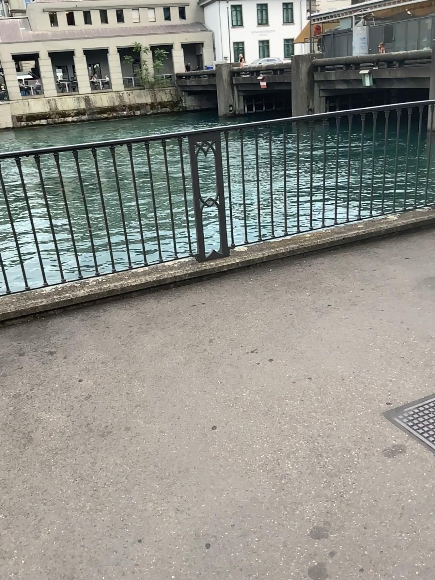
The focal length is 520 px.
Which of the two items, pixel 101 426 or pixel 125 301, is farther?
pixel 125 301

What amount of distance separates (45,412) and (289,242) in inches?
105

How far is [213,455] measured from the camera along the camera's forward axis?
87.9 inches

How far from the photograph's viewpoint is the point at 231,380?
2775 millimetres

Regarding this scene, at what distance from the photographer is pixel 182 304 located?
12.2ft

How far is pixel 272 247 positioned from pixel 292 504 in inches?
112

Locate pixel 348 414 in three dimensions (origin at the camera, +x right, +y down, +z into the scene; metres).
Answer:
(0.60, 0.57, 2.42)

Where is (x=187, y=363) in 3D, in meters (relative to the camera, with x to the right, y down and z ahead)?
(-0.17, 0.41, 2.97)

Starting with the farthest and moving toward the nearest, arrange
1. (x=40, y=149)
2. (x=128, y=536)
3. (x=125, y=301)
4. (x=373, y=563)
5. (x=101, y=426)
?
1. (x=125, y=301)
2. (x=40, y=149)
3. (x=101, y=426)
4. (x=128, y=536)
5. (x=373, y=563)

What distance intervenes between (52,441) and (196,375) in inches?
31.9

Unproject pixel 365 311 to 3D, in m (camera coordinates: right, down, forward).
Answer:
(0.96, 0.14, 3.40)

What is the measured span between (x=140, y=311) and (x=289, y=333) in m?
1.09

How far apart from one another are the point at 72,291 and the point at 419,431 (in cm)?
257

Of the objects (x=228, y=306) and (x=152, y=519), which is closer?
(x=152, y=519)

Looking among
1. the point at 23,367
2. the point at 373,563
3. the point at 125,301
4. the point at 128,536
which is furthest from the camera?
the point at 125,301

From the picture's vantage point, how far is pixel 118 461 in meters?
2.26

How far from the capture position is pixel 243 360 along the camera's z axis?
295cm

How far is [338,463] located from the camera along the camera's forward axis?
2.13m

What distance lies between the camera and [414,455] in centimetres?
213

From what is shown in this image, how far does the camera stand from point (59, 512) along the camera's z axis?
6.62 feet

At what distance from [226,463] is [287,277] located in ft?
6.89

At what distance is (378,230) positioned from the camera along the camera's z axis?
189 inches

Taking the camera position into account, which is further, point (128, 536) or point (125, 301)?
point (125, 301)
